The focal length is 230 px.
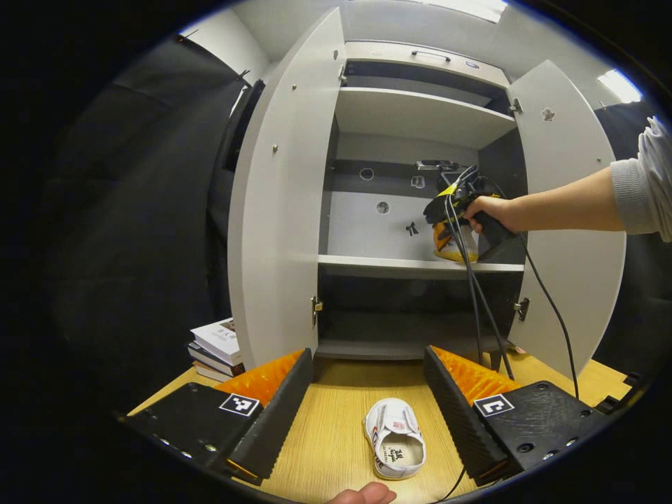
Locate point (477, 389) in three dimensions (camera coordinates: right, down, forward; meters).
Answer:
(0.065, 0.077, 0.072)

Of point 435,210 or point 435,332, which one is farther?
point 435,332

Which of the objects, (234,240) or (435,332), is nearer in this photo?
(234,240)

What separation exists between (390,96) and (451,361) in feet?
1.868

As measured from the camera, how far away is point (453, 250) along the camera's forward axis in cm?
37.0

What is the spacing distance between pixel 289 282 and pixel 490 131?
65.2 cm

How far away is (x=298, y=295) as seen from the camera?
0.306 meters

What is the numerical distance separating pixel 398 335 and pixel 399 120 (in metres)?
0.625

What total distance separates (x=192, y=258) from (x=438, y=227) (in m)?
0.830

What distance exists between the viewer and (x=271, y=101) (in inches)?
6.03

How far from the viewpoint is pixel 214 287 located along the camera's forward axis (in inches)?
32.92

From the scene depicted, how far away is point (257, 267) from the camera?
7.33 inches

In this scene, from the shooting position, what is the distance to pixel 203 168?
73.3cm

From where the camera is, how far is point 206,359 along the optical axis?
40.2 centimetres

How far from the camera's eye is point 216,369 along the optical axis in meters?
0.400

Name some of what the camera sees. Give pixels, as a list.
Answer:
- table (395, 439)

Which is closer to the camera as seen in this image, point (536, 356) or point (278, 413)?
point (278, 413)

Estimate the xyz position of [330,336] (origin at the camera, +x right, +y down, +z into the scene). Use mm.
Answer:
(-17, 207, 456)
